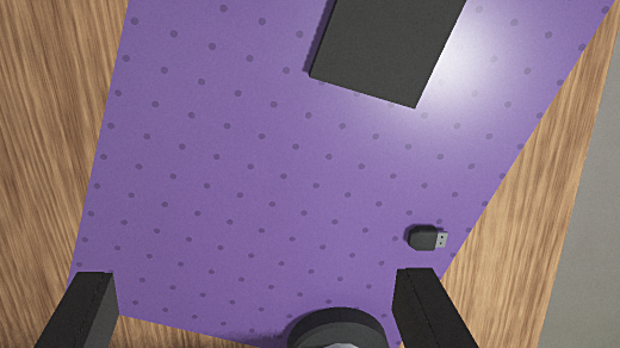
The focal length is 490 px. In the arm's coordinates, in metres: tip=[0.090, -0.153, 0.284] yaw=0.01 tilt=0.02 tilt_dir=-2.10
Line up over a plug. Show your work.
Plug: pixel (426, 238)
Going straight down, the gripper lands at: (257, 56)
Error right in the image: about 0.132 m
Error up in the image: about -0.143 m
Image right, in the arm's axes = (cos(yaw), sin(yaw)) = (cos(0.01), sin(0.01)) = (1.000, 0.010)
Image up, in the arm's axes = (-sin(yaw), cos(yaw)) = (-0.010, 1.000)
Move = error right * image right + error up * image up = 0.132 * (1.000, 0.010) + (-0.143) * (-0.010, 1.000) = (0.133, -0.142) m
New position = tip + move = (0.090, -0.153) + (0.133, -0.142) = (0.223, -0.295) m
Length of the move = sqrt(0.133^2 + (-0.142)^2) = 0.195 m
Lined up before the move (within 0.02 m)? 0.195 >= 0.02, so no
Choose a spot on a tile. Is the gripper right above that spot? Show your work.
Tile: pixel (384, 35)
Going straight down, the gripper lands at: (257, 56)
Error right in the image: about 0.081 m
Error up in the image: about 0.016 m
Image right, in the arm's axes = (cos(yaw), sin(yaw)) = (cos(0.01), sin(0.01)) = (1.000, 0.010)
Image up, in the arm's axes = (-sin(yaw), cos(yaw)) = (-0.010, 1.000)
Move = error right * image right + error up * image up = 0.081 * (1.000, 0.010) + 0.016 * (-0.010, 1.000) = (0.081, 0.017) m
New position = tip + move = (0.090, -0.153) + (0.081, 0.017) = (0.171, -0.136) m
Length of the move = sqrt(0.081^2 + 0.017^2) = 0.083 m
Lined up (within 0.02 m)? 0.083 >= 0.02, so no
